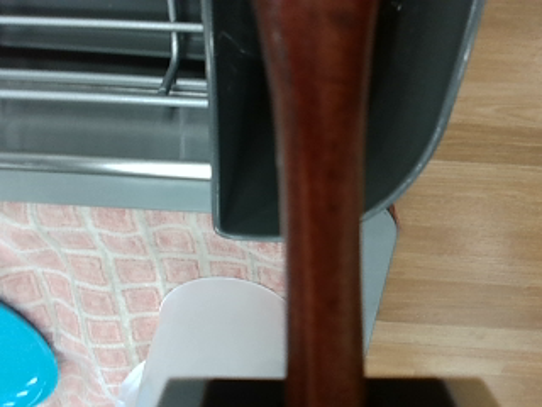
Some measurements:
**Question:** Give me the range from the camera to the spot at column 31, row 207. Answer in cm. Answer in JSON.
**Answer:** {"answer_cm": 21.6}

**Question:** Looking at this photo, what's the depth of the spot at column 393, row 102? Answer in cm. Answer in JSON.
**Answer:** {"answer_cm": 14.7}

**Question:** Could you estimate how far the spot at column 221, row 17 is from the camera? Answer in cm. Answer in JSON.
**Answer:** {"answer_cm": 11.3}

**Question:** Would you say the spot at column 222, row 195 lies more than 30 centimeters from where the camera is? Answer in JSON.
**Answer:** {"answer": false}

